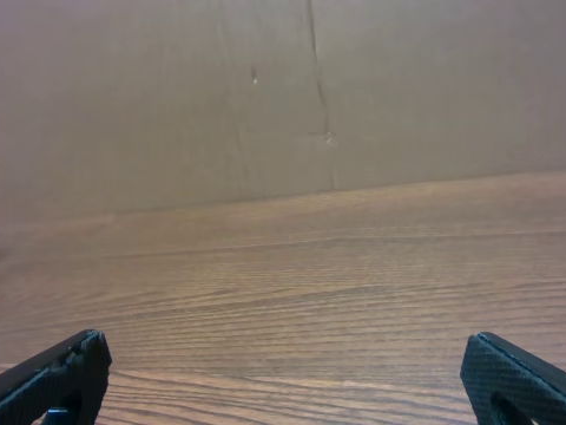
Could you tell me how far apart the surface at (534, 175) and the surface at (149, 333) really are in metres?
0.560 m.
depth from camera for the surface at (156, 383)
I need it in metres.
0.345 m.
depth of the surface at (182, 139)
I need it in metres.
0.664 m.
